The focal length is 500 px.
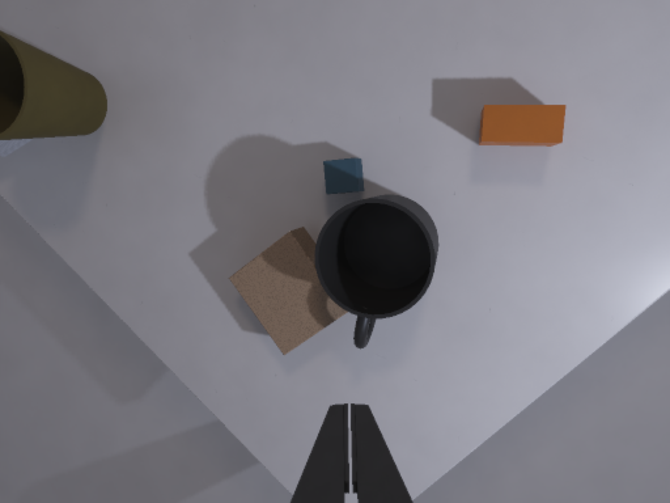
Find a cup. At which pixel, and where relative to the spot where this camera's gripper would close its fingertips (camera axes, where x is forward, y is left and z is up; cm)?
[46, 94], offset (25.1, 23.4, 17.0)

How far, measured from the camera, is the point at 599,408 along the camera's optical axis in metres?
1.11

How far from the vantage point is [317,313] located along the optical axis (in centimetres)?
41.7

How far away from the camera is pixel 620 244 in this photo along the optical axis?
1.292 ft

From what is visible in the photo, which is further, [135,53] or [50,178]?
[50,178]

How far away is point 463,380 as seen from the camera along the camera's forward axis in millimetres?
438

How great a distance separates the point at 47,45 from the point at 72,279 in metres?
1.04

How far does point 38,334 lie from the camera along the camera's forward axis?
4.723 feet

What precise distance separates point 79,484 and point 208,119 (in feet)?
4.80

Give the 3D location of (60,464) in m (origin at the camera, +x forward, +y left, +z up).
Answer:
(1.489, 0.823, -0.638)

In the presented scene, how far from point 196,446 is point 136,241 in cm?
104.8

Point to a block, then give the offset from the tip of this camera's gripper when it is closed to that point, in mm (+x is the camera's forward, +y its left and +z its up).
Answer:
[343, 176], offset (265, -3, 108)

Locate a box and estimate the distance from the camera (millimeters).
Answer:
(287, 291), 420 millimeters

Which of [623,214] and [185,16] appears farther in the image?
[185,16]

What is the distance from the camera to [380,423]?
0.46 meters

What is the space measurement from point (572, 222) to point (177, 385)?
1206 mm

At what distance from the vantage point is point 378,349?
45.2 centimetres

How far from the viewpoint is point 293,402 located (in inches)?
18.88

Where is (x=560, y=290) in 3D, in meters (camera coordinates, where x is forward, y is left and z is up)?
(0.409, -0.186, -0.032)

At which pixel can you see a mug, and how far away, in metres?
(377, 258), 0.436 metres

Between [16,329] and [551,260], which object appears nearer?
[551,260]
